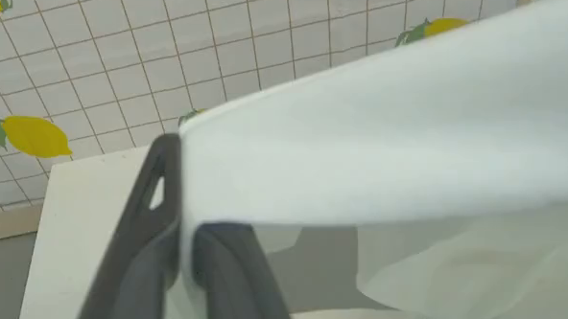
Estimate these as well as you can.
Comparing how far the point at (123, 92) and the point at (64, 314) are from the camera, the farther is the point at (123, 92).
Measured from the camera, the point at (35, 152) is 63.8 centimeters away.
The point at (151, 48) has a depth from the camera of 57.6 centimeters.
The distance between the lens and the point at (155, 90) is 62.2 centimeters.
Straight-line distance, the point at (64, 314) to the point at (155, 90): 30.5 centimeters.
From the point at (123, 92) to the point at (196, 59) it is 11.1 centimeters.
